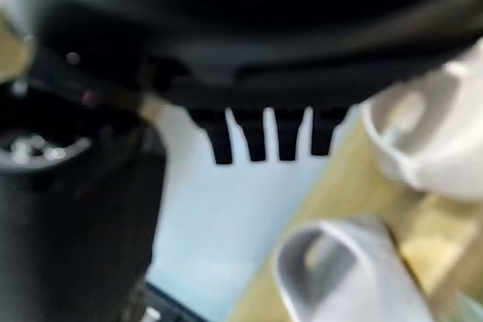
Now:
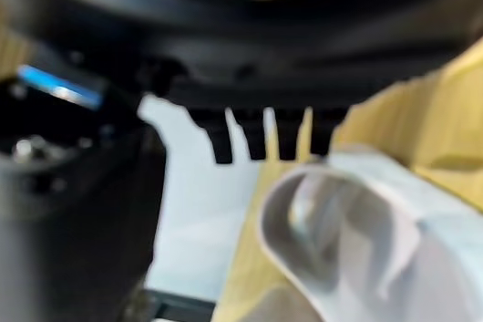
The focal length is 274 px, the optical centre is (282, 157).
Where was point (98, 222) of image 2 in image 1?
on the gripper
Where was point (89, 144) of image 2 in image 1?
on the gripper
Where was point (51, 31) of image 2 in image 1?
on the gripper
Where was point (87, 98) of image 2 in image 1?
moved
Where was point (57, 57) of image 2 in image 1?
on the gripper
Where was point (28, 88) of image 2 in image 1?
on the gripper
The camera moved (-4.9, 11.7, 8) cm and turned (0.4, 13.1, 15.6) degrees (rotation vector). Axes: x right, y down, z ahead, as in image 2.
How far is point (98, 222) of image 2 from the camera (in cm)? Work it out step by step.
Same point in image 1: it moves with the camera, so can't triangulate
Depth ≈ 6.8 cm
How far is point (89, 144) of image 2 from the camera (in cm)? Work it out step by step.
Same point in image 1: it moves with the camera, so can't triangulate
Depth ≈ 6.0 cm
